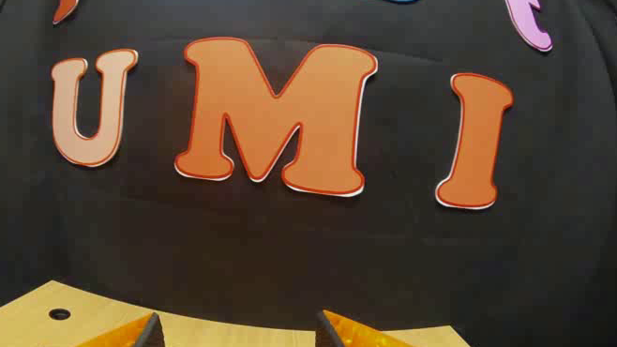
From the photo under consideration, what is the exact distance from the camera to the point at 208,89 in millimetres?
505

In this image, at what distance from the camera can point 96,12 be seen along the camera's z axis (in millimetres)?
483

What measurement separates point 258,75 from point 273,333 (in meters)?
0.608

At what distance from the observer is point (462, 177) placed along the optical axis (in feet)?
1.814

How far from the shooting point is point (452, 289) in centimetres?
60.8

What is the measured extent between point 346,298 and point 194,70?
60.9 centimetres

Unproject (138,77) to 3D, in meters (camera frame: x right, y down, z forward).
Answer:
(-0.327, -0.226, 0.504)

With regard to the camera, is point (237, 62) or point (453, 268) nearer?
point (237, 62)

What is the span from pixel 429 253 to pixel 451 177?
0.593 ft

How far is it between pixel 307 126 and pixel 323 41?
18.3cm

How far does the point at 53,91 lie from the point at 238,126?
1.668 feet

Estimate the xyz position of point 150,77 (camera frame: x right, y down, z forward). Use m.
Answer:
(-0.298, -0.221, 0.505)

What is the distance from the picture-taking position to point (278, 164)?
1.748 feet

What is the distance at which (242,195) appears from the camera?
0.545 metres

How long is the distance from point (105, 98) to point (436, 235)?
765 millimetres

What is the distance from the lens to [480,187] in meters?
0.558

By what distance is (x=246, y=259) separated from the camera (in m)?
0.573

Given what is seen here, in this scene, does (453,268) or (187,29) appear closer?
(187,29)

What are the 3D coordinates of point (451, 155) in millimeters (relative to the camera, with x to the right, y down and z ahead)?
(284, -42, 545)

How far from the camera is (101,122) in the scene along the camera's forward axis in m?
0.523

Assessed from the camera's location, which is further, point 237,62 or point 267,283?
point 267,283
